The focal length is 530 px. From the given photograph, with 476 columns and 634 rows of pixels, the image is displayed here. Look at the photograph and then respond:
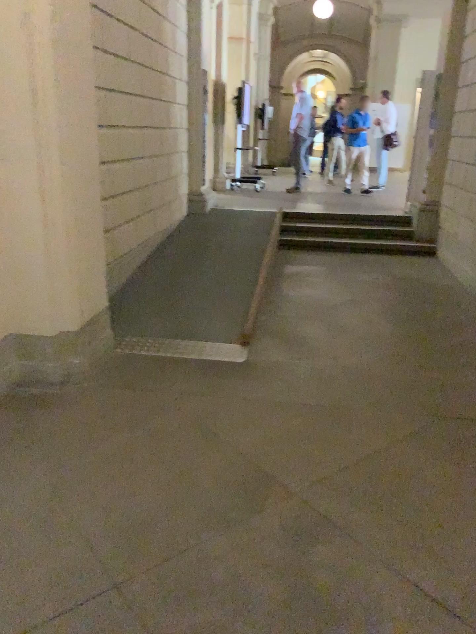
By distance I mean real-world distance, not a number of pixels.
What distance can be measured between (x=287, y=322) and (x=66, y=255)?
191cm

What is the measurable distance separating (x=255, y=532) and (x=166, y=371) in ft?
4.96

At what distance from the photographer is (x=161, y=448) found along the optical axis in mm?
2586

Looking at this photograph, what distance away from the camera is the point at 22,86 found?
266 cm

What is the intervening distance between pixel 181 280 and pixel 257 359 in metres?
1.58

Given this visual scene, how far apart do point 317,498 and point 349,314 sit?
2452mm

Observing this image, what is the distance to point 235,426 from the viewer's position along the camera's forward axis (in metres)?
2.80

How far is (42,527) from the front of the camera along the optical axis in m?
2.06

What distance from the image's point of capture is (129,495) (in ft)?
7.38

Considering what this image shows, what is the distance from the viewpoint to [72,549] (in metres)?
1.95

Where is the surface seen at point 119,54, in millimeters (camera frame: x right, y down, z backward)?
(-951, -2060, -4258)

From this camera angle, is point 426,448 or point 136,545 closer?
point 136,545

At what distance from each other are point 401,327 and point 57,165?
2855mm

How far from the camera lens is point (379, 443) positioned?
2680mm

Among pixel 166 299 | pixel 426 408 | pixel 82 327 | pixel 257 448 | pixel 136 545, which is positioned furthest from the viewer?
pixel 166 299

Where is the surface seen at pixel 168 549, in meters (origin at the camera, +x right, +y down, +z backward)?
(-0.25, 0.89, -1.96)

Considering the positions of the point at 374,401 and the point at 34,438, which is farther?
the point at 374,401

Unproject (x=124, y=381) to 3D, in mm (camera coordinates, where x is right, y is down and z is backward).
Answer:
(-693, 438, -3238)

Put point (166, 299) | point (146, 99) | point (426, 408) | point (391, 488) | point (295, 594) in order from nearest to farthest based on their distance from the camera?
point (295, 594) → point (391, 488) → point (426, 408) → point (166, 299) → point (146, 99)

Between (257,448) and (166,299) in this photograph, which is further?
(166,299)

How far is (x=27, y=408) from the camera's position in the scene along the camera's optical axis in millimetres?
2893

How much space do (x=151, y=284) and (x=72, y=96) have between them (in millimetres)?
2115

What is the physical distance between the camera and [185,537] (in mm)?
2027
